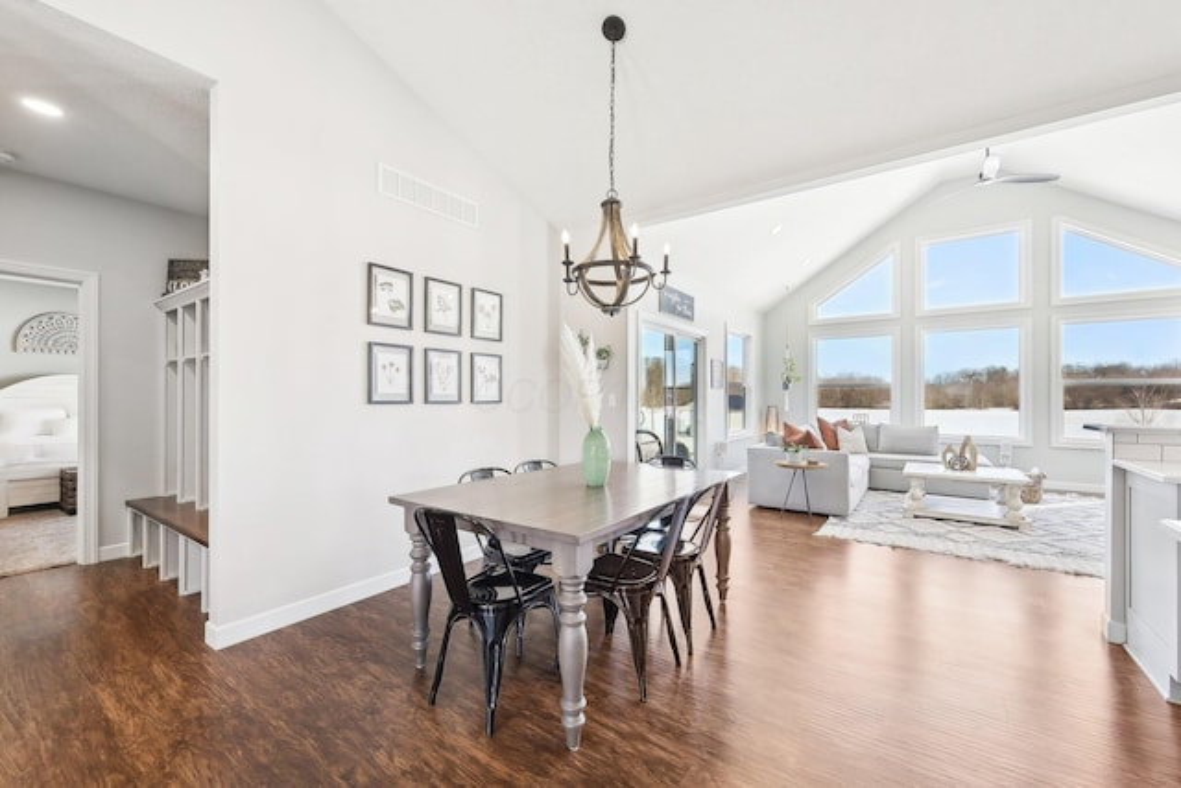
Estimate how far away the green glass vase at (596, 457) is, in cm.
272.5
